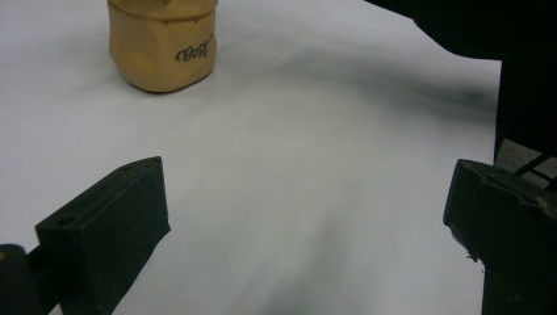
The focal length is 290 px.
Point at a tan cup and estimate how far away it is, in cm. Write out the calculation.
Pixel: (162, 43)
Edges: (109, 46), (216, 46)
Apparent size = 216 - 109 = 107 px
Actual size: about 8.0 cm
Depth = focal length * actual size / apparent size = 290 * 8.0 / 107 = 21.7 cm
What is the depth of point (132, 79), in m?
0.219
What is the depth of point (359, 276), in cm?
15.8
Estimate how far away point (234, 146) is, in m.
0.207
